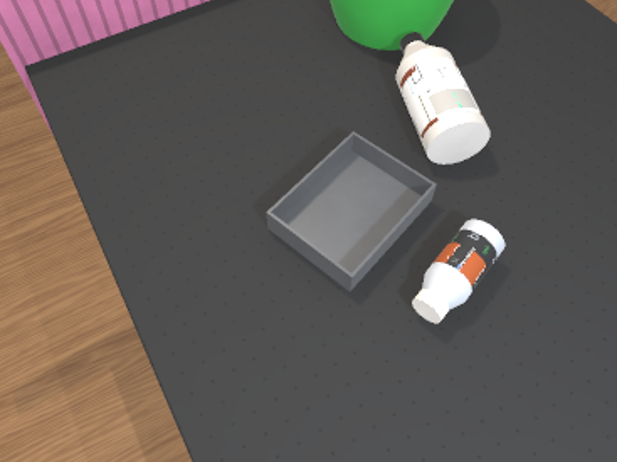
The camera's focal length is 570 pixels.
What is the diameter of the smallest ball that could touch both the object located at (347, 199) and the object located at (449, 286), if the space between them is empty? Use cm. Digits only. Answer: 4.5
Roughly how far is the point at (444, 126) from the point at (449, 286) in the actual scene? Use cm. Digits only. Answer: 16.9
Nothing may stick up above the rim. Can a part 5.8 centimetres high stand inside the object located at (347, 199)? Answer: no
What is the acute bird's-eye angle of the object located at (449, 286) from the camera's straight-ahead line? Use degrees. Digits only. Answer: 39
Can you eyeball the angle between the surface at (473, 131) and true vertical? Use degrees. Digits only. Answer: 1
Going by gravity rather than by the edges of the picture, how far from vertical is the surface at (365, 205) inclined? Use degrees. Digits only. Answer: 90
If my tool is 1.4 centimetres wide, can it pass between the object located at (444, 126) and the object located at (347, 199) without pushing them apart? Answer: yes
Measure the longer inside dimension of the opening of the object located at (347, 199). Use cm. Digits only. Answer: 13.2
